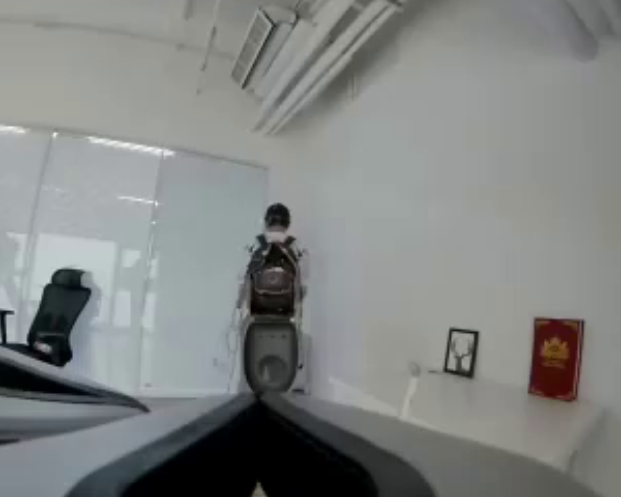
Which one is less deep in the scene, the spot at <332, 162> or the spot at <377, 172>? the spot at <377, 172>
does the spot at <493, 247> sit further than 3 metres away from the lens no
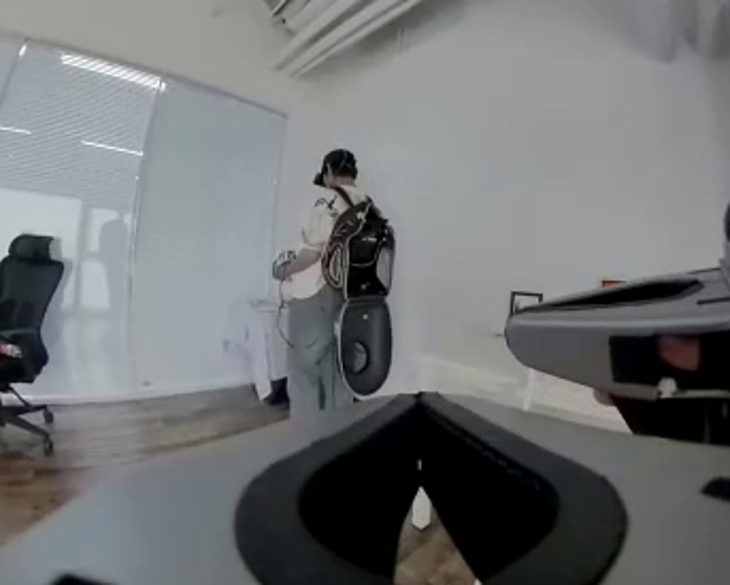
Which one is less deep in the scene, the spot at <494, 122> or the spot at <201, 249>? the spot at <494, 122>
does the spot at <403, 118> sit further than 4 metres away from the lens no
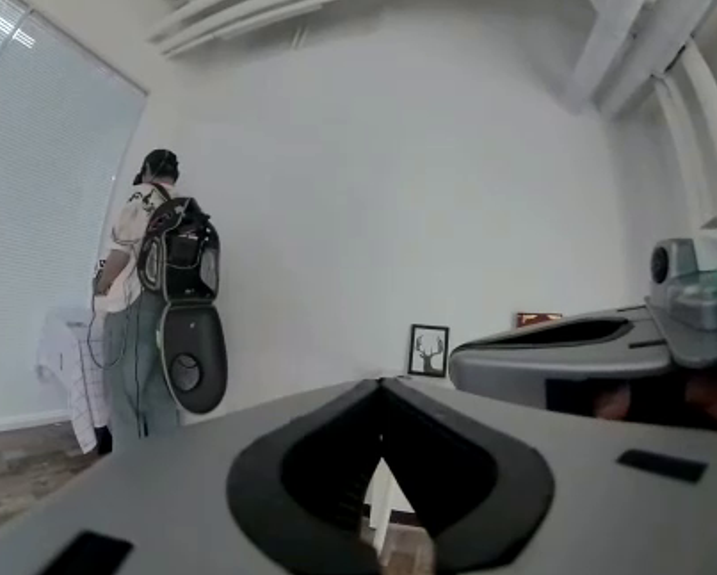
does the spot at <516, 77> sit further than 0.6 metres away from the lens yes
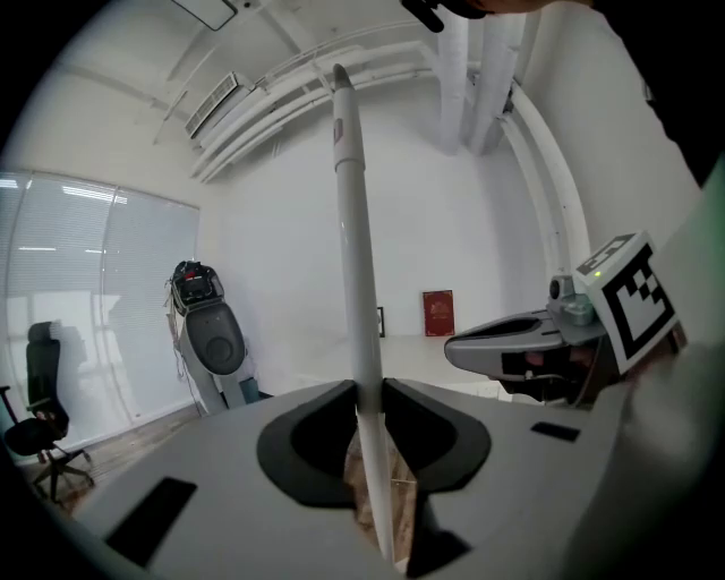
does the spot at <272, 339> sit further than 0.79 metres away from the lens yes
